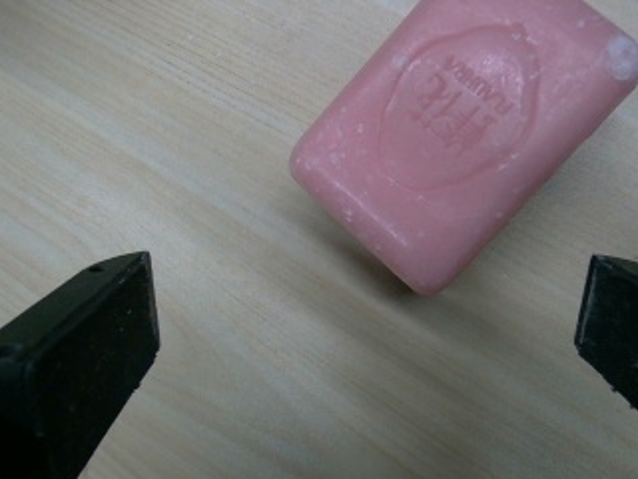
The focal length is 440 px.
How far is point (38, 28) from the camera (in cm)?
15.5
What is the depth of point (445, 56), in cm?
9.9
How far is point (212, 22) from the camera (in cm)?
14.4
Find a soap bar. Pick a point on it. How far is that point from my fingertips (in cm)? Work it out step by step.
Where the fingertips would meet: pixel (362, 264), depth ≈ 11.2 cm
Soap bar: pixel (497, 76), depth ≈ 9.7 cm
Ahead = object depth − fingertip depth = 9.7 − 11.2 = -1.5 cm
Right of the fingertips ≈ 2.9 cm
Down from the fingertips ≈ -4.3 cm
Total distance = √(ahead² + right² + down²) = √((-1.5)² + 2.9² + (-4.3)²) = 5.4 cm
